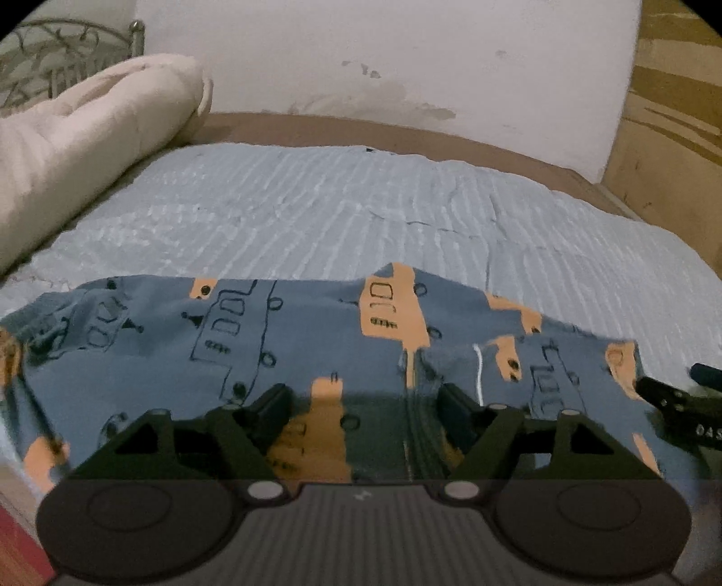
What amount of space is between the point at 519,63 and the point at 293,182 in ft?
3.929

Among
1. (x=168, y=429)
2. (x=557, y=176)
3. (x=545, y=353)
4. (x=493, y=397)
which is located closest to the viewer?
(x=168, y=429)

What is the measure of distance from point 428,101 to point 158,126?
1.038 metres

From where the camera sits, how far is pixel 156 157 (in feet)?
1.636

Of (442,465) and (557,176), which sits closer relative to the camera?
(442,465)

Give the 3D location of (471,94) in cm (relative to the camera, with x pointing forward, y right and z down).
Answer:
(107.8, 42.0, -87.0)

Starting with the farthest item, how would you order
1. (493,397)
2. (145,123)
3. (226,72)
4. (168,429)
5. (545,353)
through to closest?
(226,72)
(145,123)
(545,353)
(493,397)
(168,429)

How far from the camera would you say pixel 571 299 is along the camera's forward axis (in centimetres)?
27.1

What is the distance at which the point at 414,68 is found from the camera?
41.18 inches

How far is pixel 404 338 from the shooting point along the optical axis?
19.8cm

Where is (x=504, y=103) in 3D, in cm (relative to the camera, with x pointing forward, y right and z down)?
(107.1, 55.8, -84.7)

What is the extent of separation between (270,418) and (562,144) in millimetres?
1528

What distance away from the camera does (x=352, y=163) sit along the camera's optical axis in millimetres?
490

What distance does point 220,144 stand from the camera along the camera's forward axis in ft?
1.809

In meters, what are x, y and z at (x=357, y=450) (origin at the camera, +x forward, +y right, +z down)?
(0.139, -0.004, 0.060)

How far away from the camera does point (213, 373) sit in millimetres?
160

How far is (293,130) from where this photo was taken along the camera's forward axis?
35.86 inches

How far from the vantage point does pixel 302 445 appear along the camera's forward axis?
0.138 m

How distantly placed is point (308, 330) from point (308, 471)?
0.086 m

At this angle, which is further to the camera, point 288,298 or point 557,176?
point 557,176

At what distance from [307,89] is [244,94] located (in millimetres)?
298

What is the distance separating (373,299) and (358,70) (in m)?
1.289
